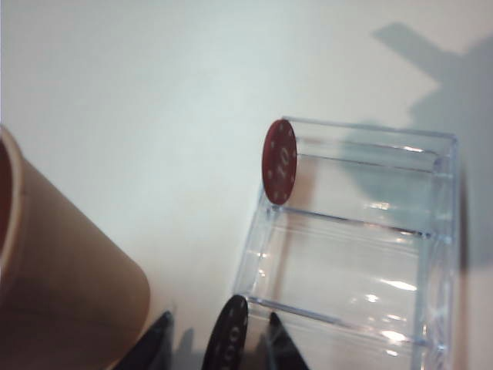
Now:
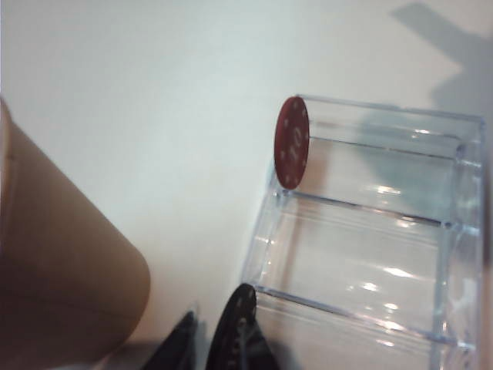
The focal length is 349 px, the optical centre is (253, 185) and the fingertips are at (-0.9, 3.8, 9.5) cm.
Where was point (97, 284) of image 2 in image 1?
[99, 298]
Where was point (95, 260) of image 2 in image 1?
[97, 277]
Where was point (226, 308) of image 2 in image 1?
[219, 318]
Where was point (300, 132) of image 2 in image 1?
[287, 151]
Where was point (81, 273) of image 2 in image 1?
[84, 290]
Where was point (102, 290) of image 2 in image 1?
[105, 304]
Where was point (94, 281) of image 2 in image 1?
[97, 296]
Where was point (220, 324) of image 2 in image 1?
[213, 333]
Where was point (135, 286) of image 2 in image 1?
[135, 299]
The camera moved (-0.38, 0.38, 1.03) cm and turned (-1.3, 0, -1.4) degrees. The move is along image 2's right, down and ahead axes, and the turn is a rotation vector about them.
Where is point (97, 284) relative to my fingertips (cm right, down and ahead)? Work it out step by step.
Same point in image 1: (99, 298)
Lens distortion: small
Corrected for the turn = (99, 298) rotated by (1.3, 0, 1.4) degrees = (97, 286)
Disparity in y = 286 − 284 = 2 px, too small to triangulate
Depth ≈ 10.2 cm
Right of the camera = (x − centre x) × depth / focal length = (97 − 253) × 10.2 / 349 = -4.6 cm
Down from the camera = (y − centre y) × depth / focal length = (284 − 185) × 10.2 / 349 = 2.9 cm
From the fingertips = (right, down, depth) − fingertips = (-4.6, 2.9, 10.2) − (-0.9, 3.8, 9.5) = (-3.7, -0.9, 0.7) cm
Between the fingers? maybe
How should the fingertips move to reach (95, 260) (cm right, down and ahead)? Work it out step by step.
Same point in image 1: (97, 277)
Lens distortion: small
Corrected for the turn = (97, 277) rotated by (1.3, 0, 1.4) degrees = (96, 265)
Disparity in y = 265 − 260 = 5 px, too small to triangulate
Depth ≈ 10.1 cm
Right of the camera = (x − centre x) × depth / focal length = (95 − 253) × 10.1 / 349 = -4.6 cm
Down from the camera = (y − centre y) × depth / focal length = (260 − 185) × 10.1 / 349 = 2.2 cm
From the fingertips = (right, down, depth) − fingertips = (-4.6, 2.2, 10.1) − (-0.9, 3.8, 9.5) = (-3.7, -1.6, 0.6) cm
Between the fingers? maybe
